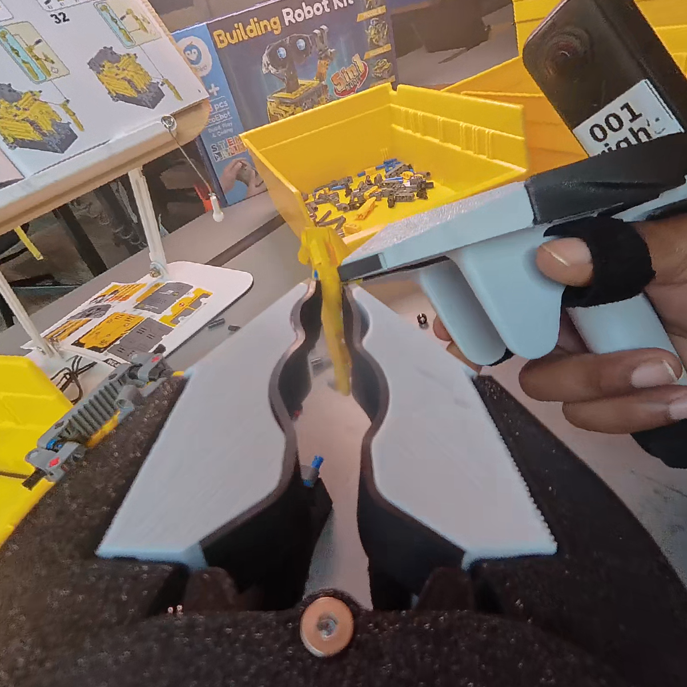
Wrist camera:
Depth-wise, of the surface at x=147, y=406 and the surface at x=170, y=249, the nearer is the surface at x=147, y=406.
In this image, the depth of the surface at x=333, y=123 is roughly 60.3cm.
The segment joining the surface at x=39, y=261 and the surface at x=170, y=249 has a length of 264.8cm.
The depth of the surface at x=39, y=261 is 270.5cm.
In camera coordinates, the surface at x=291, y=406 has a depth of 10.8cm.
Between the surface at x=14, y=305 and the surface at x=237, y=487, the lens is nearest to the surface at x=237, y=487.
